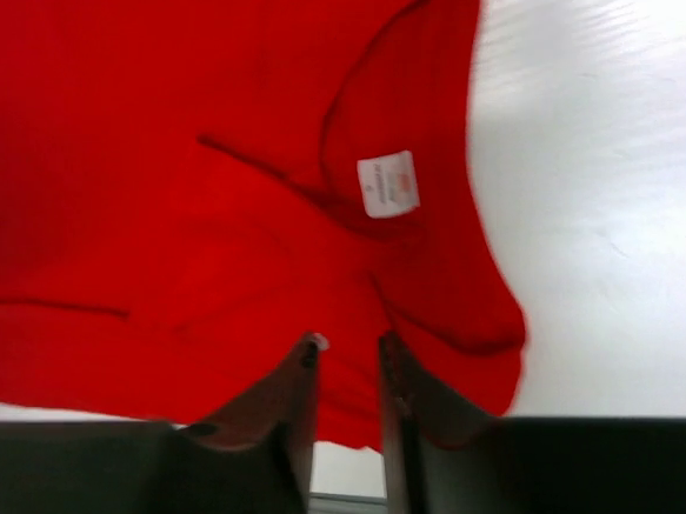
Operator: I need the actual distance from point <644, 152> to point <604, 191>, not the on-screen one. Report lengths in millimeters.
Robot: 20
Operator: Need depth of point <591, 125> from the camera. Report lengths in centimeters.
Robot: 17.7
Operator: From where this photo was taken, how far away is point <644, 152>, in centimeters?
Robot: 17.4
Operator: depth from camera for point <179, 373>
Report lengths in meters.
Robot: 0.326
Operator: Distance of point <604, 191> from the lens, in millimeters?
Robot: 185
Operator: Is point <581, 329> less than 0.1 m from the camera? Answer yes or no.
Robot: no
